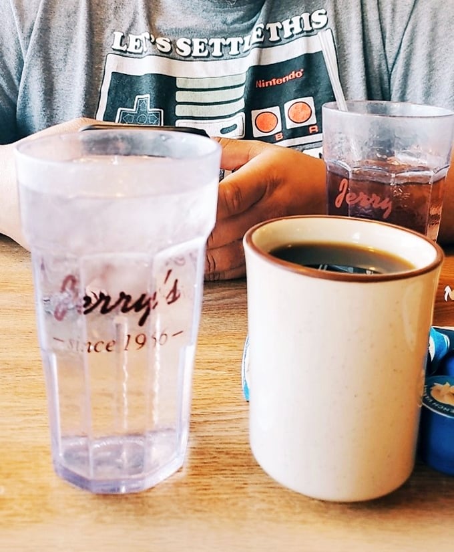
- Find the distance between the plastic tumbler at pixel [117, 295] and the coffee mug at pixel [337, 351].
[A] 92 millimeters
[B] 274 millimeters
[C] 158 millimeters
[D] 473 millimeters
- A
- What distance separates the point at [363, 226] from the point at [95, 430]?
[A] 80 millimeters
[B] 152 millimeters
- B
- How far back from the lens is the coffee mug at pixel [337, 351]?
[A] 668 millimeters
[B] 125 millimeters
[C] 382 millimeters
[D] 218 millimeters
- C
